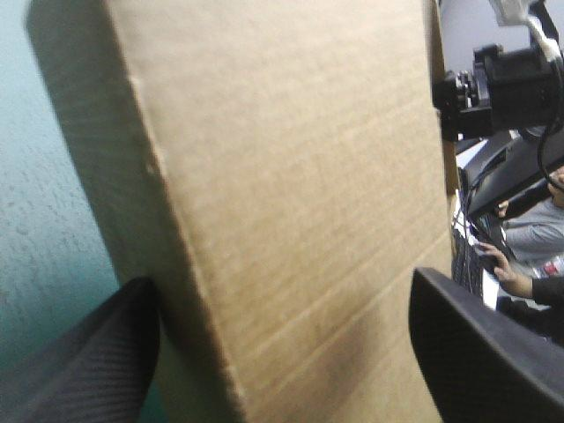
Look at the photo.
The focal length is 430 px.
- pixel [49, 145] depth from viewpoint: 16.4 inches
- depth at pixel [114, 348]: 3.6 inches
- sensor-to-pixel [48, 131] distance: 16.7 inches
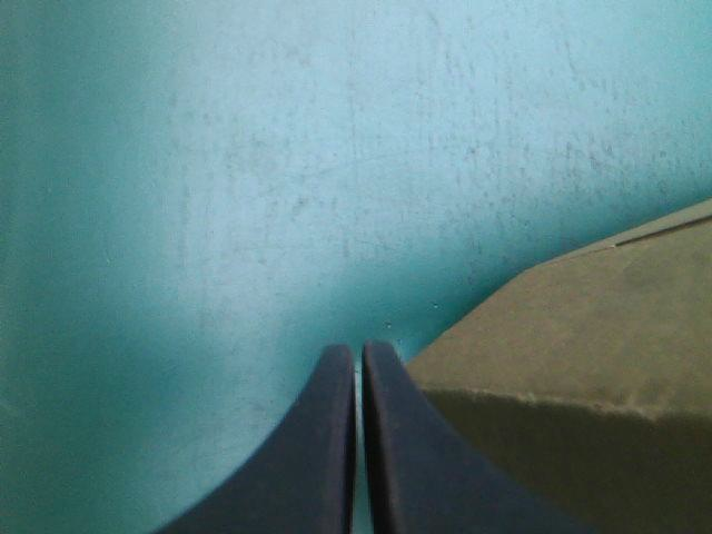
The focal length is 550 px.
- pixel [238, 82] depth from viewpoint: 11.2 inches
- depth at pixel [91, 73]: 10.3 inches
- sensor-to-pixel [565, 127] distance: 14.0 inches
